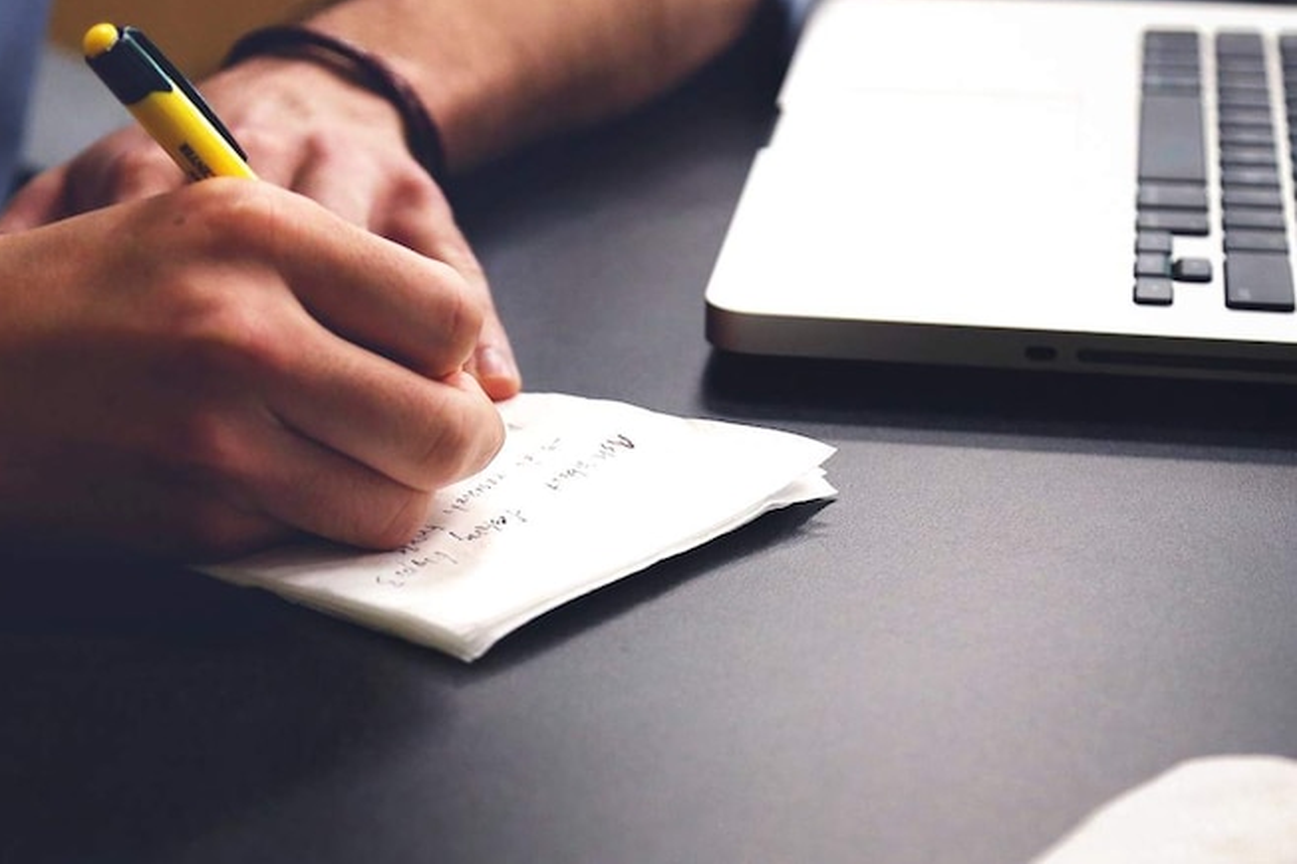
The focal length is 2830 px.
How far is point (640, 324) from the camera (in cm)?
74.8
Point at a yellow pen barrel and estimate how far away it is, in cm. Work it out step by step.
Position in the image: (187, 138)
Opposite edges: (140, 100), (253, 177)
Size in the image = sqrt((253 - 140)^2 + (177 - 100)^2) = 137 px
Real size ≈ 3.2 cm
Distance = focal length * real size / size in the image = 2830 * 3.2 / 137 = 66.1 cm
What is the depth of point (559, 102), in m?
0.881
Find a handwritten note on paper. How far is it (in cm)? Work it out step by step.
Position in the image: (549, 519)
Opposite edges: (209, 573), (829, 447)
Size in the image = sqrt((829 - 209)^2 + (573 - 447)^2) = 633 px
Real size ≈ 14.2 cm
Distance = focal length * real size / size in the image = 2830 * 14.2 / 633 = 63.5 cm
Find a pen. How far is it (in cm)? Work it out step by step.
Position in the image: (163, 104)
Opposite edges: (92, 28), (235, 177)
Size in the image = sqrt((235 - 92)^2 + (177 - 28)^2) = 207 px
Real size ≈ 4.7 cm
Distance = focal length * real size / size in the image = 2830 * 4.7 / 207 = 64.3 cm
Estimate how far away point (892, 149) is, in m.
0.797
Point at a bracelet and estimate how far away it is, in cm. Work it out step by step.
Position in the image: (354, 74)
Opposite edges: (259, 28), (445, 153)
Size in the image = sqrt((445 - 259)^2 + (153 - 28)^2) = 224 px
Real size ≈ 6.6 cm
Distance = focal length * real size / size in the image = 2830 * 6.6 / 224 = 83.4 cm
